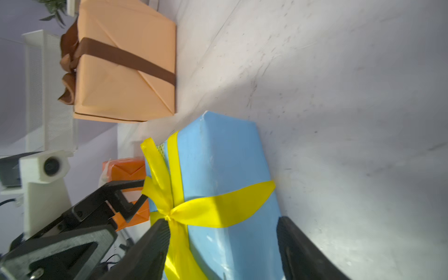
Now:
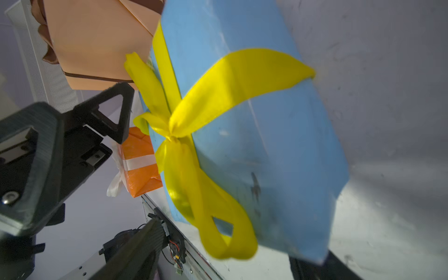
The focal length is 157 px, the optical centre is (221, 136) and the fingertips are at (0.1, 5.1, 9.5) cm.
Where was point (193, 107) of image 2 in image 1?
[191, 210]
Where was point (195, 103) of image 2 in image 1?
[194, 209]
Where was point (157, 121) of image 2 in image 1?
[161, 202]
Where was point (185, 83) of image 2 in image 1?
[188, 187]
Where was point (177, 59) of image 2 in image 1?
[186, 169]
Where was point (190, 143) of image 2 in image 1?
[185, 230]
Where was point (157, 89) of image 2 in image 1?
[165, 175]
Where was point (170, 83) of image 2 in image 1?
[177, 179]
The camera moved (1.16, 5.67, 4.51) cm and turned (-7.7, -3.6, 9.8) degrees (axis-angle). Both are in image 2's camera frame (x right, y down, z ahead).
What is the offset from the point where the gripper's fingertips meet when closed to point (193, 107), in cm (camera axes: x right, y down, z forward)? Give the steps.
Match in image 1: (191, 210)
Lens distortion: small, but non-square pixels can throw off triangulation
Depth ≈ 8.2 cm
Right of the camera = (x - centre x) * depth / focal length = (193 - 221) * 8.2 / 157 = -1.5 cm
Down from the camera = (y - centre y) * depth / focal length = (107 - 136) * 8.2 / 157 = -1.5 cm
From the fingertips = (right, down, depth) - fingertips = (-1.5, -1.5, 8.2) - (0.1, 5.1, 9.5) = (-1.6, -6.6, -1.3) cm
Between the fingers? no
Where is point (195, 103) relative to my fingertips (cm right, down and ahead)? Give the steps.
Match in image 1: (194, 209)
Lens distortion: small, but non-square pixels can throw off triangulation
Depth ≈ 8.0 cm
Right of the camera = (x - centre x) * depth / focal length = (195 - 221) * 8.0 / 157 = -1.3 cm
Down from the camera = (y - centre y) * depth / focal length = (103 - 136) * 8.0 / 157 = -1.7 cm
From the fingertips = (right, down, depth) - fingertips = (-1.3, -1.7, 8.0) - (0.1, 5.1, 9.5) = (-1.4, -6.8, -1.5) cm
Between the fingers? no
